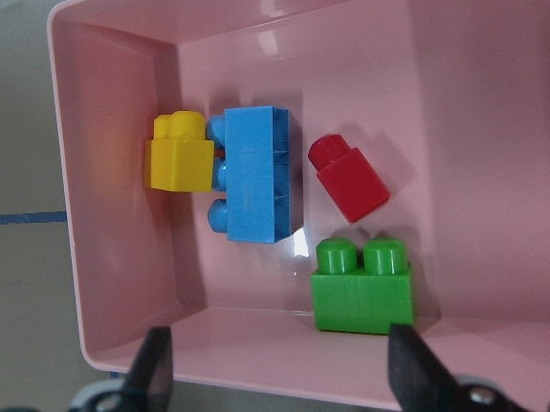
**Question:** Aligning with the box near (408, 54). Lateral correction? Vertical correction?
**Answer:** To line the gripper up with the box, it should move 9.5 cm to the right and 12.7 cm up.

**Question:** Would a 6.3 cm advance of the TCP along its approach vector fall short of the box? Reply YES or NO.
**Answer:** YES

